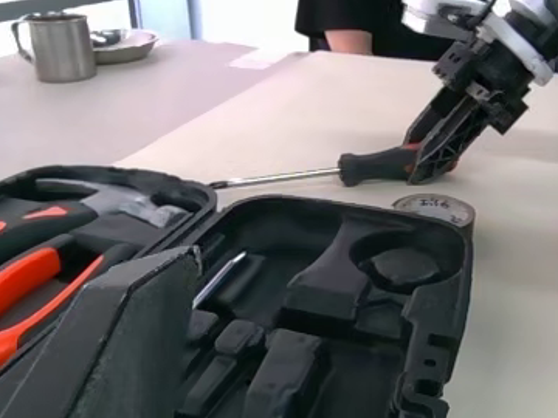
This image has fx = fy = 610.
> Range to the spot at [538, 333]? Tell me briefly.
Maybe 27.2 cm.
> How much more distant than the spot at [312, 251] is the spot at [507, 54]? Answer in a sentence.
Depth difference is 5.0 cm.
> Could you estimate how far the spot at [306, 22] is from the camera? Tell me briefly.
Roughly 123.0 cm from the viewpoint.
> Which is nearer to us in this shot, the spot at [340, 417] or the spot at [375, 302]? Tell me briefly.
Closer: the spot at [340, 417]
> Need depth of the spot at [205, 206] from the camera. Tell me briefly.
About 36.4 cm.
